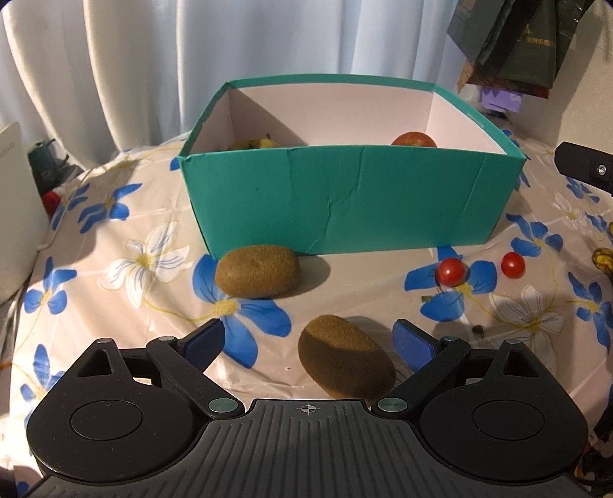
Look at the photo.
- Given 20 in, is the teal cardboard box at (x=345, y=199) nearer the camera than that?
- yes
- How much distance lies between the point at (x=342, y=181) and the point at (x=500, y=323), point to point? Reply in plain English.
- That's roughly 7.1 in.
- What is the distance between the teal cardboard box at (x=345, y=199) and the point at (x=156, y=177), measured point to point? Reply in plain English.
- Close to 11.1 in.
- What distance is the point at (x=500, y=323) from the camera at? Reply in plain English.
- 7.9 in, roughly.
